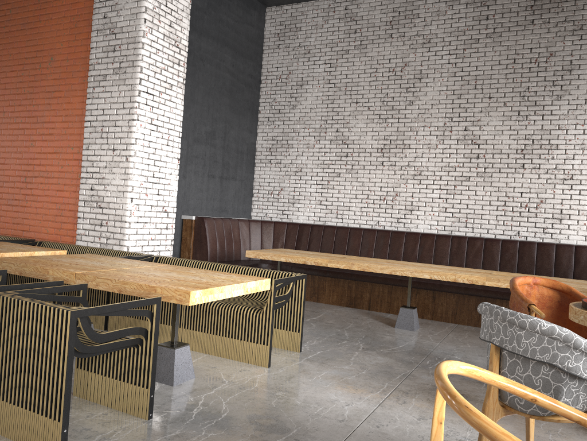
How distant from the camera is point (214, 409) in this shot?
10.6ft

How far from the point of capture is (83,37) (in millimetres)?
6293

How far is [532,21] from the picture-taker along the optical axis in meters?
7.27

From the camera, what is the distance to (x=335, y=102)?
8.58 metres

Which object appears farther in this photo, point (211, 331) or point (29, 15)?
point (29, 15)

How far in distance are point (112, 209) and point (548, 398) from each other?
530cm

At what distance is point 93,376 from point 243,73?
6480 mm

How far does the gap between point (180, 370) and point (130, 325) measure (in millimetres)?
1395

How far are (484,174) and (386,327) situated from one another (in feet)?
9.49

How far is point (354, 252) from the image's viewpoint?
7749 millimetres

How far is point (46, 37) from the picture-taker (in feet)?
21.7

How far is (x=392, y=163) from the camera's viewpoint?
26.6ft

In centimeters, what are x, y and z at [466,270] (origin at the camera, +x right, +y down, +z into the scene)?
(204, 71, 597)

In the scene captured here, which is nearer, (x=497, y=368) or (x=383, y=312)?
(x=497, y=368)

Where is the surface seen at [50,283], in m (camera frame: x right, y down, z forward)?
(-1.57, 0.48, 3.29)

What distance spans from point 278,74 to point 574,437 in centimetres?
732

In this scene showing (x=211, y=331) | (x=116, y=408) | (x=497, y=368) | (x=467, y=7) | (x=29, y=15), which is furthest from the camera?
(x=467, y=7)

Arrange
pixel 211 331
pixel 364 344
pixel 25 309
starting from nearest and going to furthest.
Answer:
pixel 25 309 → pixel 211 331 → pixel 364 344

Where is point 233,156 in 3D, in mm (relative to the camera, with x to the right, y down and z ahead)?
(-1022, -904, 8587)

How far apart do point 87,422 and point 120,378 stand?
305 mm

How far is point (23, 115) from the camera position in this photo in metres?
6.74

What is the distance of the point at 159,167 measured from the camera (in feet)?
20.3
